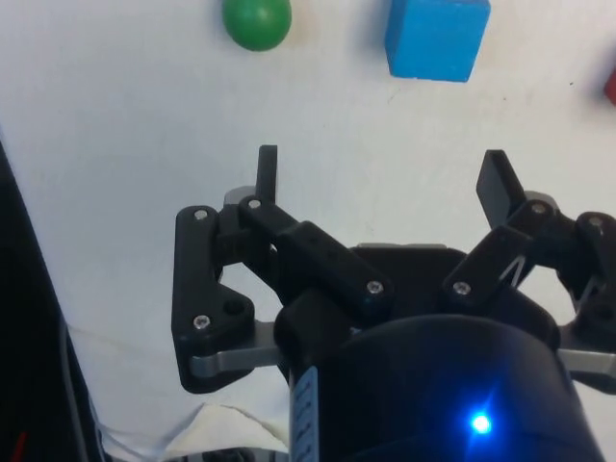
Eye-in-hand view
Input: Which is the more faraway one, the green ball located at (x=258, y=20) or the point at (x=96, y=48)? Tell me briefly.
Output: That's the point at (x=96, y=48).
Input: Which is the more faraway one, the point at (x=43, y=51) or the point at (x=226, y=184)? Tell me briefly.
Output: That's the point at (x=226, y=184).
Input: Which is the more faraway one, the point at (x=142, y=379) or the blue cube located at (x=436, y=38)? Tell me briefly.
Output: That's the point at (x=142, y=379).
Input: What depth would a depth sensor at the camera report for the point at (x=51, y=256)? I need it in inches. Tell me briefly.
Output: Its depth is about 21.6 inches.
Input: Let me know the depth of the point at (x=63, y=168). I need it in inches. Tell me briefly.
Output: I'd say 19.0 inches.
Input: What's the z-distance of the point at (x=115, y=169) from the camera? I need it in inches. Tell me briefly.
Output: Around 19.0 inches.
